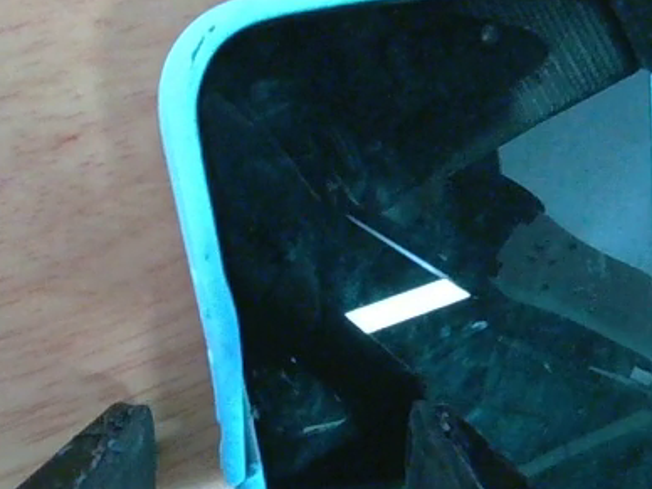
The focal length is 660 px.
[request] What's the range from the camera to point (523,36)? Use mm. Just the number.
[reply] 92
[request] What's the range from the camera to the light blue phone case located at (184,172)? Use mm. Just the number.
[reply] 80
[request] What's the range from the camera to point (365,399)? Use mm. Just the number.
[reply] 98
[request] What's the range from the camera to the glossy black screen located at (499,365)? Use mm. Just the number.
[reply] 106
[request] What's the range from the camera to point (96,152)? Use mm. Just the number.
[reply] 85
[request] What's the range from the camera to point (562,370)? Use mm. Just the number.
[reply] 111
